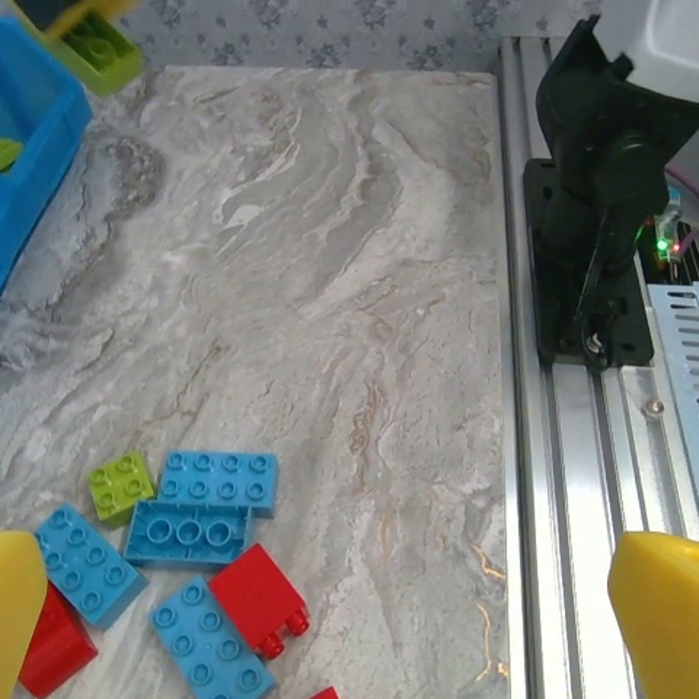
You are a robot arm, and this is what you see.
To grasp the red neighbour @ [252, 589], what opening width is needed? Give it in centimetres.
3.1 cm.
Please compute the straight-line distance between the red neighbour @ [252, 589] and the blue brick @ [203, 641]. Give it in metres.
0.035 m.
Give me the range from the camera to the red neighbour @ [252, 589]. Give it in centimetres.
27.3 cm.
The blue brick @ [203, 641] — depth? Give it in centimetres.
27.2 cm.
